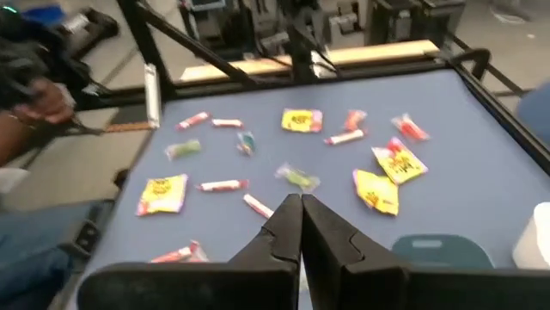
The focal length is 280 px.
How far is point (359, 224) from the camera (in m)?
0.411
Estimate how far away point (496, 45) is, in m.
2.349
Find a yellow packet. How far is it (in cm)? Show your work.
Location: (302, 120)
Endpoints: (282, 120), (321, 121)
Span in the image = √((321 - 282)² + (121 - 120)²) = 39 px
Physical span ≈ 8.5 cm
Depth = focal length · physical span / span in the image = 280 · 8.5 / 39 = 61.0 cm
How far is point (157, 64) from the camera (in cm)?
68.0
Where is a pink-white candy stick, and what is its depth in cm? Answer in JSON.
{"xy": [259, 207], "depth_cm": 44.7}
